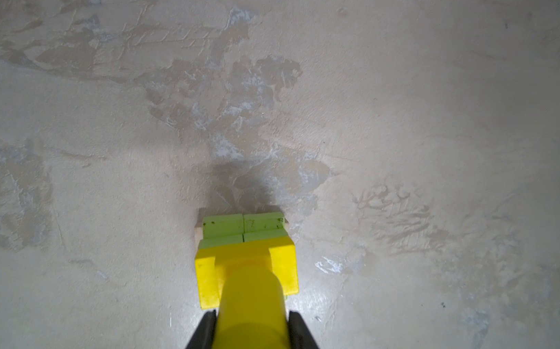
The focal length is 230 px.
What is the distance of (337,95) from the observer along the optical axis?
20.4cm

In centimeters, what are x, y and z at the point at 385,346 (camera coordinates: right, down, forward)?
(9.8, 15.1, 23.1)

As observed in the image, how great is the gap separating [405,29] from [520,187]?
17.9cm

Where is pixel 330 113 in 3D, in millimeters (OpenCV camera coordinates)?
(42, -49, 204)

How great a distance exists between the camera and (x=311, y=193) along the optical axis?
20.5 cm

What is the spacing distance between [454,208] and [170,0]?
0.983ft

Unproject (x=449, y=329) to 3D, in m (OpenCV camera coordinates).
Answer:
(0.161, 0.139, 0.244)

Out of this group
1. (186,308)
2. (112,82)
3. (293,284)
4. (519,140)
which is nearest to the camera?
(293,284)

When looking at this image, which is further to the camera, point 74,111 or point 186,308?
point 186,308

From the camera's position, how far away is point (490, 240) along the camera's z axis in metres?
0.25

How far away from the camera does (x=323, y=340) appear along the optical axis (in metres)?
0.22

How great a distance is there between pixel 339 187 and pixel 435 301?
0.14 meters

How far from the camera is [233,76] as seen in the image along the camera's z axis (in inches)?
7.27

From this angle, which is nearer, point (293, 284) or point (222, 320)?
point (222, 320)

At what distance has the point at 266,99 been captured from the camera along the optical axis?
192mm

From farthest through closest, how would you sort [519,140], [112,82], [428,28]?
[519,140] → [428,28] → [112,82]

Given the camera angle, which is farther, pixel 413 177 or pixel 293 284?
pixel 413 177

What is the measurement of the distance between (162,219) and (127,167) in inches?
1.89

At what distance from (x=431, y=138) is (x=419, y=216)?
6.8 centimetres

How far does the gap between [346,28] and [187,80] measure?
14.0 cm

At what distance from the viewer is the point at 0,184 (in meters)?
0.15

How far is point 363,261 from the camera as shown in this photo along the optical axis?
22.0 cm

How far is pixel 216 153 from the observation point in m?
0.19
